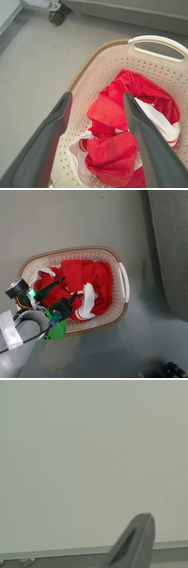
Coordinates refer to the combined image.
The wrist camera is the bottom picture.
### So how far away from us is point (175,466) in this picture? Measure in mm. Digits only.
650

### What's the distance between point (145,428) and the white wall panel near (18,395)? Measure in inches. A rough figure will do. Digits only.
10

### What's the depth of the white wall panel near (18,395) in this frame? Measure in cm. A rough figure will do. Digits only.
68

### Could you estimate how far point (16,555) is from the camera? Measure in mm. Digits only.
868

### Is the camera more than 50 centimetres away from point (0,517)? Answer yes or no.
Yes

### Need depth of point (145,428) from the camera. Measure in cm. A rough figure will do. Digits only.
64

